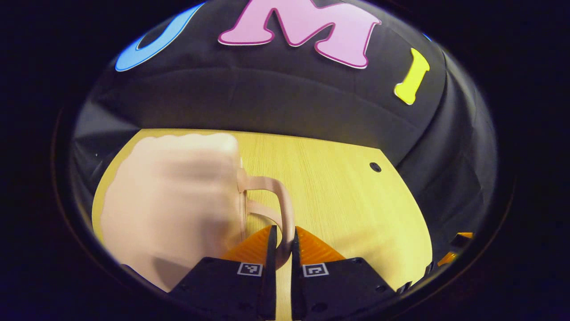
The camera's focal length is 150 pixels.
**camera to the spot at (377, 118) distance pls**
432 mm

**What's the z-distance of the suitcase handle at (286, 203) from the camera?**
137 mm

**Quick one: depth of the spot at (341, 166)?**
476 mm

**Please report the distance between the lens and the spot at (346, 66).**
265 mm

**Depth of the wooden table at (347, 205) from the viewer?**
361 mm

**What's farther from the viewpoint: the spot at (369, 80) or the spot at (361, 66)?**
The spot at (369, 80)

